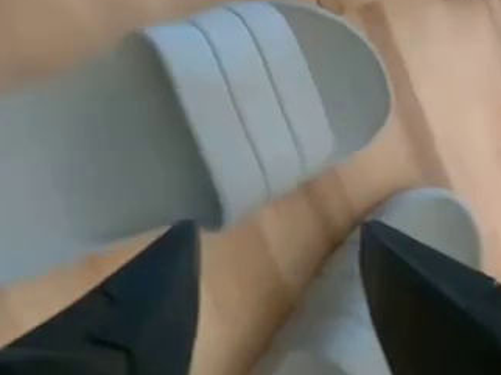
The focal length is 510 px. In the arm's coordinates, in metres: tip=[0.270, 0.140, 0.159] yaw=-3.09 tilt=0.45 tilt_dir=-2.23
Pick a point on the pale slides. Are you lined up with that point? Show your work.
Pale slides: pixel (125, 142)
Spot straight below the gripper: (172, 184)
Offset right in the image: about -0.025 m
Offset up in the image: about 0.023 m
Image right, in the arm's axes = (cos(yaw), sin(yaw)) = (cos(-3.09), sin(-3.09)) = (-0.999, -0.052)
Image up, in the arm's axes = (-sin(yaw), cos(yaw)) = (0.052, -0.999)
Move = offset right * image right + offset up * image up = -0.025 * (-0.999, -0.052) + 0.023 * (0.052, -0.999) = (0.026, -0.022) m
Target = tip + move = (0.270, 0.140) + (0.026, -0.022) = (0.296, 0.118) m
Distance to move = sqrt(0.026^2 + (-0.022)^2) = 0.034 m
Lined up (within 0.02 m)? 0.034 >= 0.02, so no
